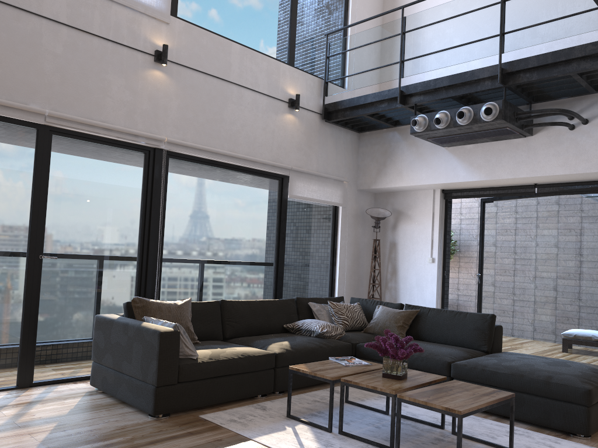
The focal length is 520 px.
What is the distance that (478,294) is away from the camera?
6830 millimetres

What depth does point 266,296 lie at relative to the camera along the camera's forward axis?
5785 millimetres

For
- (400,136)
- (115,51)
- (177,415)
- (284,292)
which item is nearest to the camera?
(177,415)

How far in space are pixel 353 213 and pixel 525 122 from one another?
2.39 m

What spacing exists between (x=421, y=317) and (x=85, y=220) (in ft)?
10.7

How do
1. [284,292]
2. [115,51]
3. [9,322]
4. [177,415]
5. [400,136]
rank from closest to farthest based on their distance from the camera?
[177,415] < [9,322] < [115,51] < [284,292] < [400,136]

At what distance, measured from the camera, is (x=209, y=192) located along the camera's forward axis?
5.23 m

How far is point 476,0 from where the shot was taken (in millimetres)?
4991

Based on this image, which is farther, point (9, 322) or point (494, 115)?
point (494, 115)

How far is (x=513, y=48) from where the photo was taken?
15.4 ft

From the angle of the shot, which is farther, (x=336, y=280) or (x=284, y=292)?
(x=336, y=280)

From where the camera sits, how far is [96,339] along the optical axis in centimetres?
401

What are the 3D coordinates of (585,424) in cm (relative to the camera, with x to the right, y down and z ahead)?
(189, 127, 341)

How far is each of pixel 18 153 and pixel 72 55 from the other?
0.91 m

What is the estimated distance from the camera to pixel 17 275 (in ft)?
13.0

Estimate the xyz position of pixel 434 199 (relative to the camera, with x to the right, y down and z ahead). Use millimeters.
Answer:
(1680, -400, 6436)

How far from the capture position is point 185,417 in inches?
136

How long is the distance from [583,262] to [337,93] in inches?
131

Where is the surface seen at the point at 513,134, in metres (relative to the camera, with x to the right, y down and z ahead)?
(2.15, -0.98, 5.19)

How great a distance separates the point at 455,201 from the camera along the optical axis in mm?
9723

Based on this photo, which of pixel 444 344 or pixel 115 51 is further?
pixel 444 344

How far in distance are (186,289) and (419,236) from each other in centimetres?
306

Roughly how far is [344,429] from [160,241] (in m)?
2.45
